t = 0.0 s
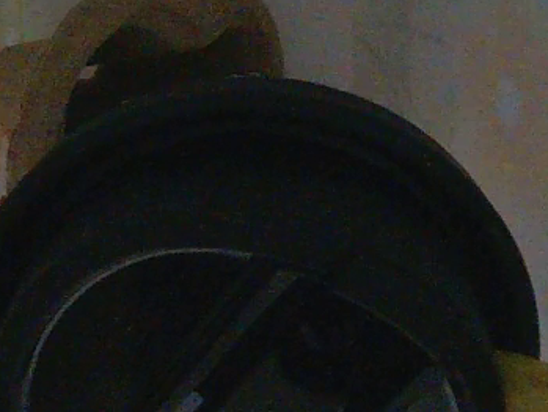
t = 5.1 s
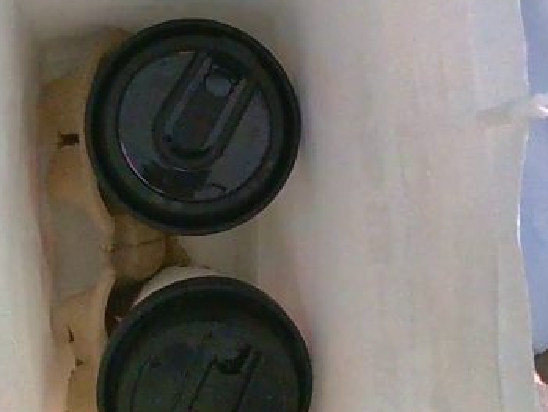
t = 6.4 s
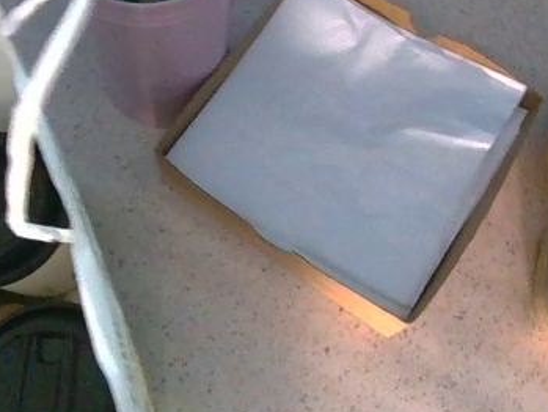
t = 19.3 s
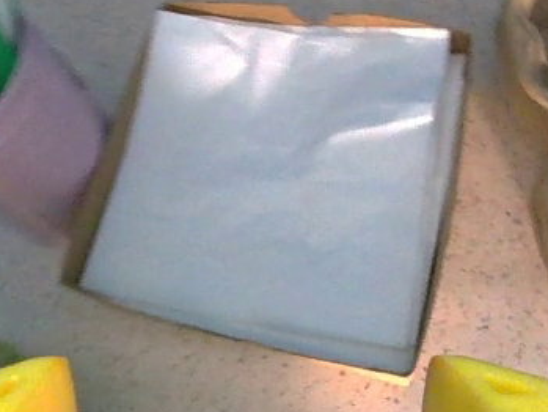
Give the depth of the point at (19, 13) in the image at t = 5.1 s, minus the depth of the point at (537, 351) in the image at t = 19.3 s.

-145 millimeters

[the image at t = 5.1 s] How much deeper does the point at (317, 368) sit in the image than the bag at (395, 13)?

about 89 millimeters

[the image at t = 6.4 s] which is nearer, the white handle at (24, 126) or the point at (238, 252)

the white handle at (24, 126)

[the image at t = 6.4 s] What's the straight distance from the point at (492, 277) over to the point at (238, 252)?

about 193 millimeters

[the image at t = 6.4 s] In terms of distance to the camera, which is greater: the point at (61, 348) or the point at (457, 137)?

the point at (457, 137)

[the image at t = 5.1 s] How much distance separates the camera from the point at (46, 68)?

about 297 millimeters

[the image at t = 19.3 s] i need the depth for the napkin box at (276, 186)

about 391 millimeters

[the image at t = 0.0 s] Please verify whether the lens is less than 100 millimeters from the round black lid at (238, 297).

yep

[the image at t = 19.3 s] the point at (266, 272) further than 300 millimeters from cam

yep

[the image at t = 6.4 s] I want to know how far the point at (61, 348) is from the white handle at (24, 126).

about 197 millimeters

